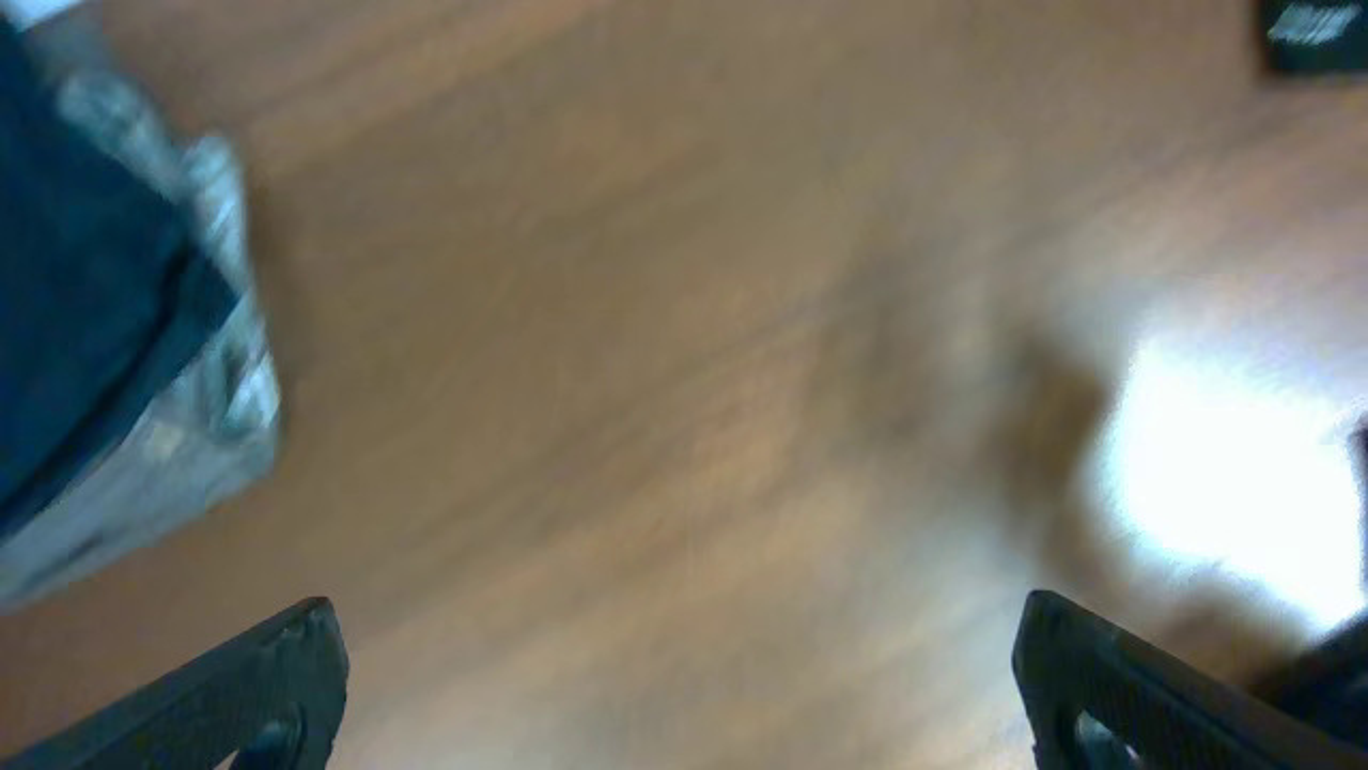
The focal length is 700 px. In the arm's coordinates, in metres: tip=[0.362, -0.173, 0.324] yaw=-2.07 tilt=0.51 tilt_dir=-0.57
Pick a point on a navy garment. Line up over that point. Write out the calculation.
Navy garment: pixel (116, 298)
Spot straight below the gripper: (662, 467)
Error right in the picture ≈ -0.286 m
Error up in the picture ≈ 0.090 m
Picture right, in the arm's axes = (cos(yaw), sin(yaw)) = (cos(-2.07), sin(-2.07)) = (-0.479, -0.878)
Picture up, in the arm's axes = (-sin(yaw), cos(yaw)) = (0.878, -0.479)
Move = error right × picture right + error up × picture up = -0.286 × (-0.479, -0.878) + 0.090 × (0.878, -0.479) = (0.216, 0.208) m
Target = tip + move = (0.362, -0.173) + (0.216, 0.208) = (0.578, 0.035) m
Length of the move = √(0.216² + 0.208²) = 0.300 m
Lined up before the move (within 0.02 m)? 0.300 ≥ 0.02, so no
